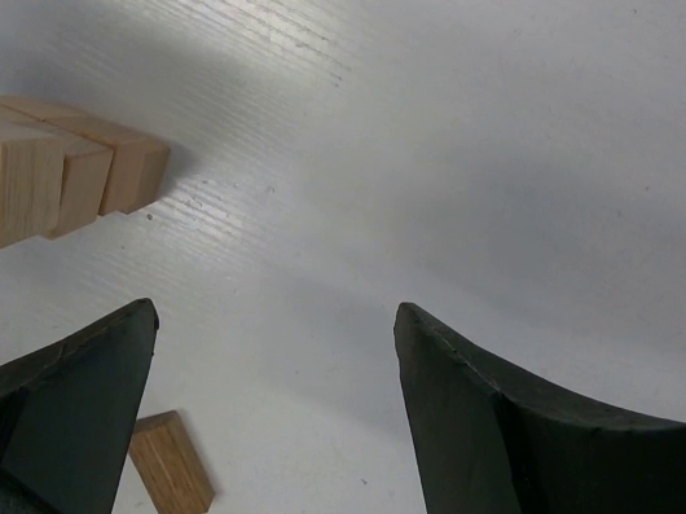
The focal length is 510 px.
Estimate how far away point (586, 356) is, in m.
0.245
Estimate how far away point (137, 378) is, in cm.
13.5
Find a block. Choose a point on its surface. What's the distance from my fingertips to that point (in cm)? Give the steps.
Where the fingertips would meet: pixel (273, 313), depth ≈ 14.9 cm
Block: pixel (161, 449), depth ≈ 27.6 cm
Ahead = object depth - fingertip depth = 27.6 - 14.9 = 12.7 cm
Right of the fingertips ≈ -6.6 cm
Down from the fingertips ≈ 9.1 cm
Distance = √(ahead² + right² + down²) = √(12.7² + (-6.6)² + 9.1²) = 17.0 cm
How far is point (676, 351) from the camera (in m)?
0.238
